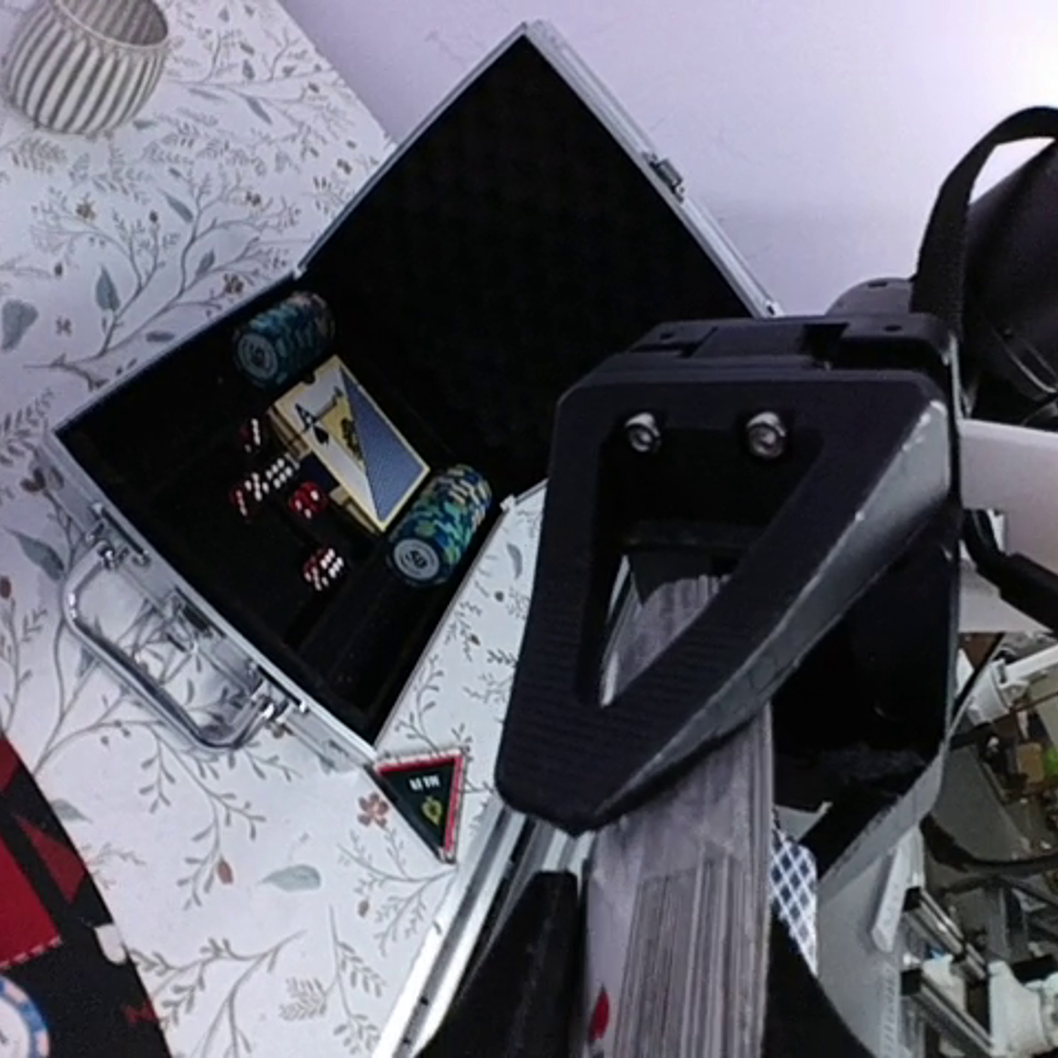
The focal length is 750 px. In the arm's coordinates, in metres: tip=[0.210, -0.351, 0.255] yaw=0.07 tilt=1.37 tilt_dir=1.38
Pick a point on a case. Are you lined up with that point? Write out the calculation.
Case: at (527, 232)
Spot straight below the gripper: (128, 959)
Gap right in the image ~ -0.002 m
Gap up in the image ~ 0.335 m
Image right, in the arm's axes = (cos(yaw), sin(yaw)) = (cos(0.07), sin(0.07)) = (0.998, 0.070)
Image up, in the arm's axes = (-sin(yaw), cos(yaw)) = (-0.070, 0.998)
Move = gap right * image right + gap up * image up = -0.002 * (0.998, 0.070) + 0.335 * (-0.070, 0.998) = (-0.025, 0.334) m
Target = tip + move = (0.210, -0.351) + (-0.025, 0.334) = (0.185, -0.017) m
Length of the move = sqrt((-0.025)**2 + 0.334**2) = 0.335 m
Lined up (within 0.02 m)? 0.335 >= 0.02, so no
